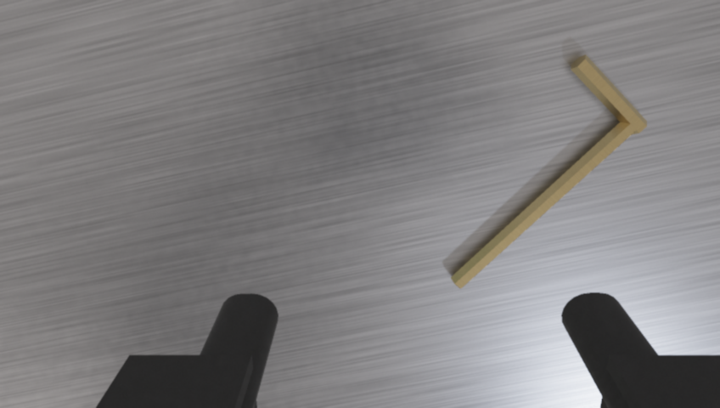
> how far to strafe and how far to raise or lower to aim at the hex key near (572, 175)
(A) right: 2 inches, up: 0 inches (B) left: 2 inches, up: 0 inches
A
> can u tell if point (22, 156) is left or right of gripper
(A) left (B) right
A
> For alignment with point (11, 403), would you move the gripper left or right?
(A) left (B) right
A
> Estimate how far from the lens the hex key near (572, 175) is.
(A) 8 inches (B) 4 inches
A
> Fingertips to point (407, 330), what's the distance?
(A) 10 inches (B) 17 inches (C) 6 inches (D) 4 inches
D
